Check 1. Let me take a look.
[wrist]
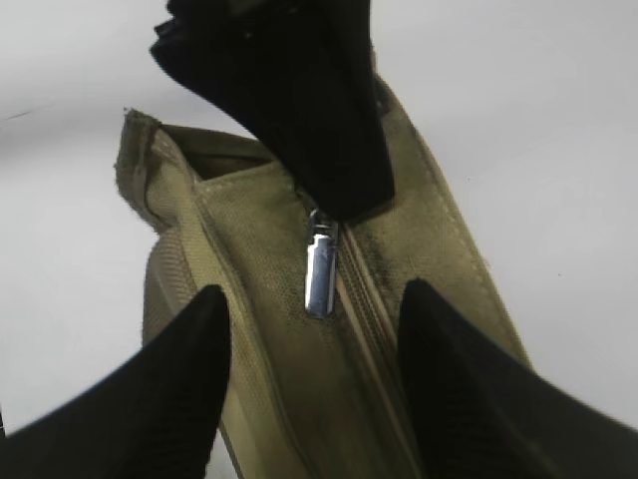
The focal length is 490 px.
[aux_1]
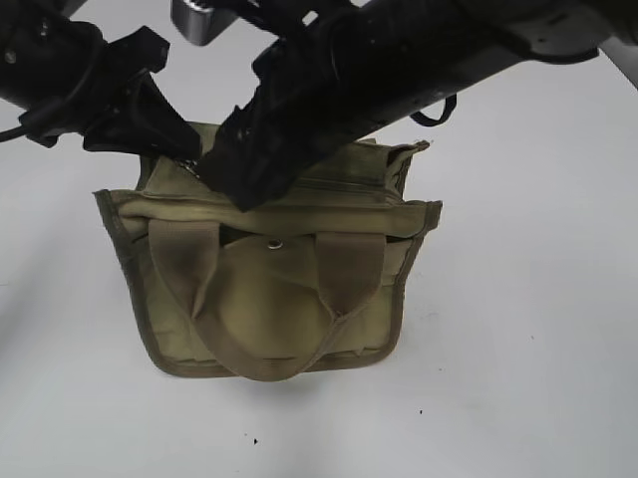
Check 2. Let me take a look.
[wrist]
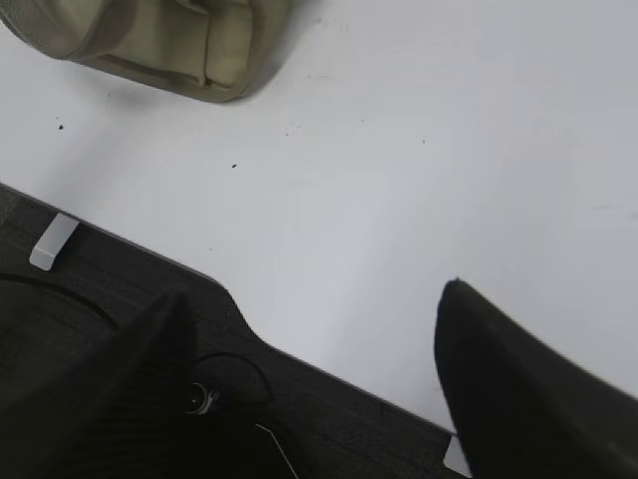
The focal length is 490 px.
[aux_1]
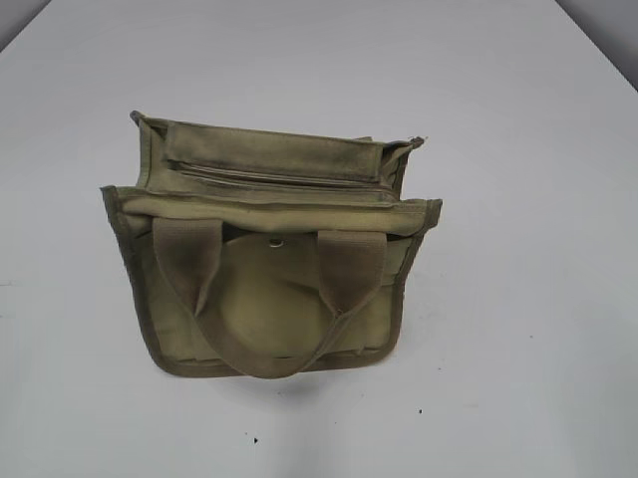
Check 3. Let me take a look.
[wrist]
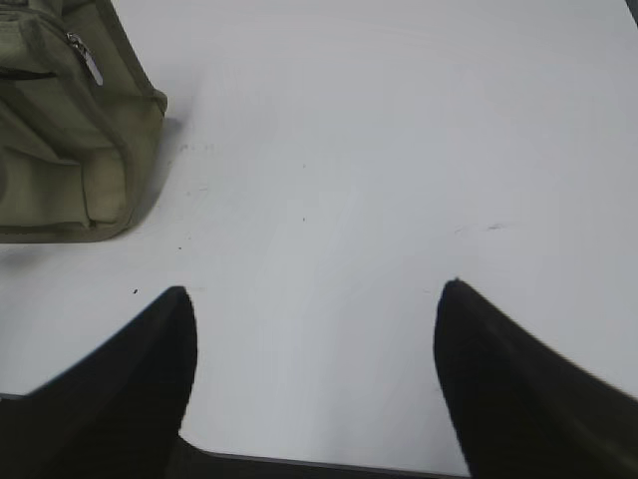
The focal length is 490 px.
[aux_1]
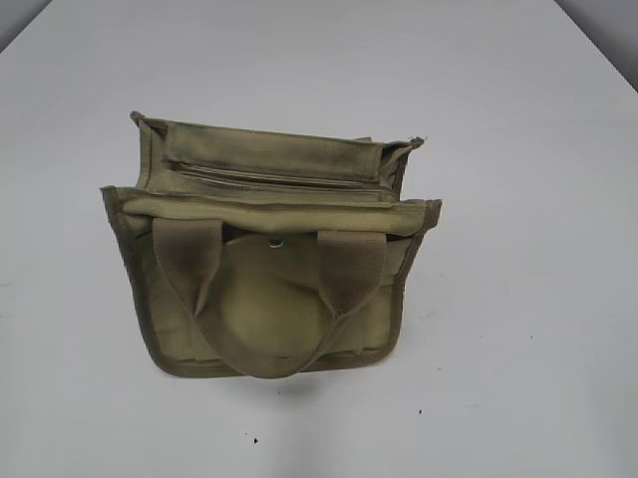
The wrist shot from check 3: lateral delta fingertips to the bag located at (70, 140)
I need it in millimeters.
Close to 180 millimetres to the left.
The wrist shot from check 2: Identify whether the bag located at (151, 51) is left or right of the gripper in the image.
From what I can see, left.
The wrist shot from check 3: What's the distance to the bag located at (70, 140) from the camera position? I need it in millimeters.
371 millimetres, roughly.
